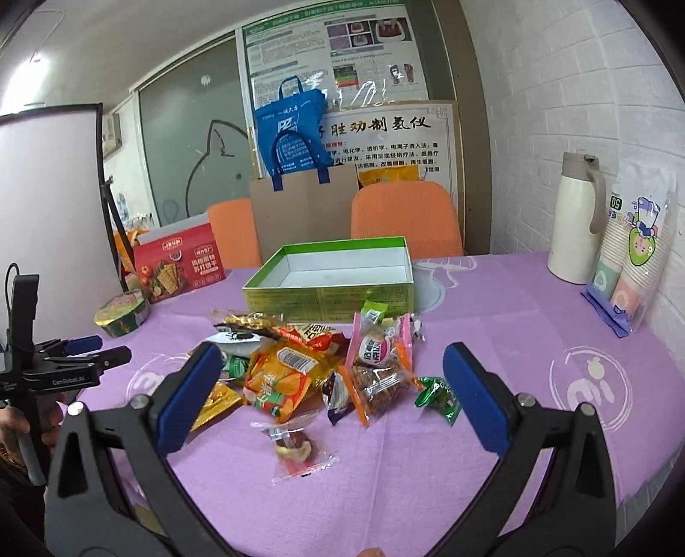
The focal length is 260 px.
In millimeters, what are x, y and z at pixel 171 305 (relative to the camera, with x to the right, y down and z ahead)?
(-382, 88, 548)

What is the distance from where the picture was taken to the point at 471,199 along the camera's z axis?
1.038m

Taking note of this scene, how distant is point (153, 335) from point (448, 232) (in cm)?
85.5

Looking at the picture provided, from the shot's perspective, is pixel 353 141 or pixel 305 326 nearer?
pixel 305 326

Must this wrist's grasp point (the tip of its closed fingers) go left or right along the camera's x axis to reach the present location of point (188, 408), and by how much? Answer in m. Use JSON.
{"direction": "left", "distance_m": 0.050}

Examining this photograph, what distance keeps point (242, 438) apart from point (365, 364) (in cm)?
16.7

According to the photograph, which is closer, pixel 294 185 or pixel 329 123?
pixel 294 185

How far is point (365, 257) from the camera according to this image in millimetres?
578

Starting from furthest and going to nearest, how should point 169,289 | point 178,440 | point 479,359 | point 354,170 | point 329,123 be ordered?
1. point 329,123
2. point 354,170
3. point 169,289
4. point 479,359
5. point 178,440

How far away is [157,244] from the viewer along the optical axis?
0.565 m

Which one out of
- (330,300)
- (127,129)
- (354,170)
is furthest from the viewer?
(127,129)

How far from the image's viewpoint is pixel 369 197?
832mm

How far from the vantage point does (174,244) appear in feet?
1.898

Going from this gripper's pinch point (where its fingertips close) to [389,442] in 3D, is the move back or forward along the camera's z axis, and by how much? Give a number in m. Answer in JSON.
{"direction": "forward", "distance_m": 0.084}

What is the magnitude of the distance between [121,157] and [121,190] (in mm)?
266

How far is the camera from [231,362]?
305mm

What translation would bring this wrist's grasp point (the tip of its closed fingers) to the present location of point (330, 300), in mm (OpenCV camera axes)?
(-2, 11, 270)

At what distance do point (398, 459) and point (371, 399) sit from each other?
2.74 inches

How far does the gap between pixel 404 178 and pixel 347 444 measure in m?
1.060

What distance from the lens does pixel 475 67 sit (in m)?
0.752

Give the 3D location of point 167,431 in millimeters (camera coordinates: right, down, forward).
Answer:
(-49, 49, 57)

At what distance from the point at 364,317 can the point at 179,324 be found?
1.257 feet

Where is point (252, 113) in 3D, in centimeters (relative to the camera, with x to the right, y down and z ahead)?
(-37.1, -74.0, 105.9)

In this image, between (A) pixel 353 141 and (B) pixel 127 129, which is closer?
(A) pixel 353 141

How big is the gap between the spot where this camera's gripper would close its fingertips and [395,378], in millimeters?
147

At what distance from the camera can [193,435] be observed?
0.769ft

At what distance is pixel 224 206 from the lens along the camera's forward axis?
1091 millimetres
